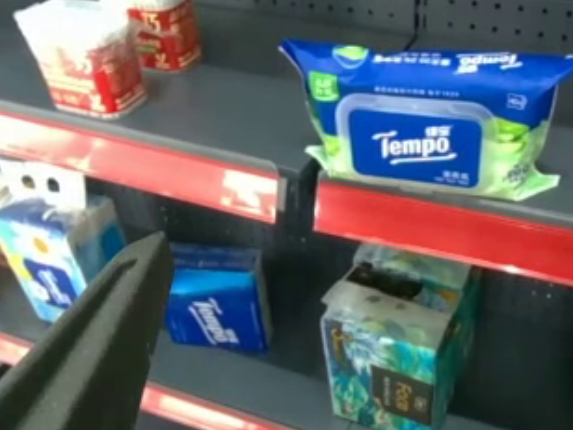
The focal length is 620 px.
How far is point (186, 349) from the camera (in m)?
0.839
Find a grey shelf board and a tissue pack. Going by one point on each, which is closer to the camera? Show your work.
Grey shelf board: pixel (222, 114), depth ~ 54.1 cm
Tissue pack: pixel (60, 241), depth ~ 73.1 cm
Compare the depths: 54.1 < 73.1
Answer: grey shelf board
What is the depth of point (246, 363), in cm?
82.1
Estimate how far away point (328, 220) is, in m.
0.484
